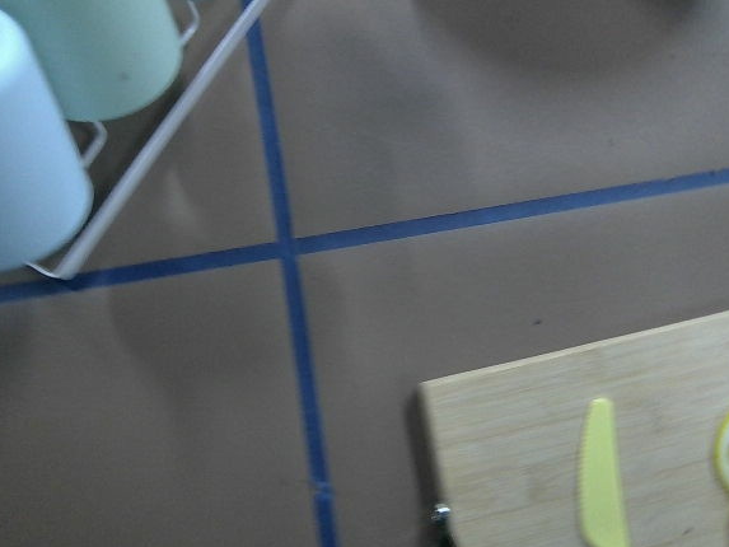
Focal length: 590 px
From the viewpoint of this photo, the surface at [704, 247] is 0.36 m away.
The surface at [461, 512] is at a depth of 0.31 m.
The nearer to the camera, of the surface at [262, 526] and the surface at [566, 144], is the surface at [262, 526].
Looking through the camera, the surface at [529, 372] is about 0.32 m away.
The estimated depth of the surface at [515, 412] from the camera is 0.32 m.
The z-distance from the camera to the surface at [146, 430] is 0.32 m.
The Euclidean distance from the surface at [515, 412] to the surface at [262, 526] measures 0.15 m.
